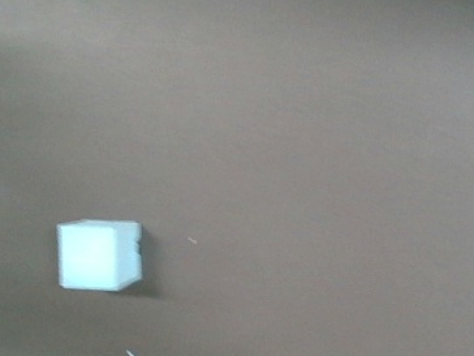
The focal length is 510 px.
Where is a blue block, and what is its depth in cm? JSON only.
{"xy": [99, 257], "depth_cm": 48.6}
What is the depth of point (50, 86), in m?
0.530
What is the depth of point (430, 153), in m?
0.505
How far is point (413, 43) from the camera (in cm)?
49.1
